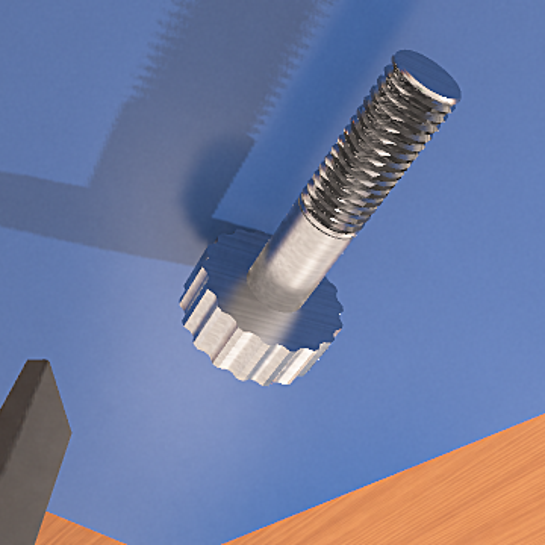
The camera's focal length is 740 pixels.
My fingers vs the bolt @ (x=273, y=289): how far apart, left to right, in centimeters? 1.1 cm to the left
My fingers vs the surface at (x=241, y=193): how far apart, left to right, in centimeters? 2.1 cm to the left
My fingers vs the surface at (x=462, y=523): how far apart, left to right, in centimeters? 8.7 cm to the right
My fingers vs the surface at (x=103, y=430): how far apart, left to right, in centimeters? 8.8 cm to the left
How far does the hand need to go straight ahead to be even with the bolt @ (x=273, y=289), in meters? 0.073 m
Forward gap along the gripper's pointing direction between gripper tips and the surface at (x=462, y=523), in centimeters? 16.1 cm
